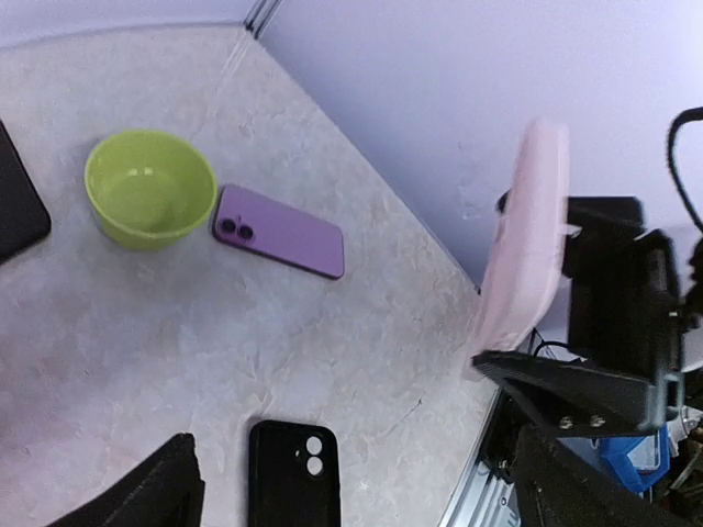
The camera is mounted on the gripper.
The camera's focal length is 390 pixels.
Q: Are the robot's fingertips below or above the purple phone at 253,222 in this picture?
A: Below.
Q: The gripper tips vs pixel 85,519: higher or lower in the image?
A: Higher.
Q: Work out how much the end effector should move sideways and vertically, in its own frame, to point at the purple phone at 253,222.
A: 9.9 cm left; 4.1 cm down.
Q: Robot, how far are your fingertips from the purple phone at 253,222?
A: 31.2 cm.
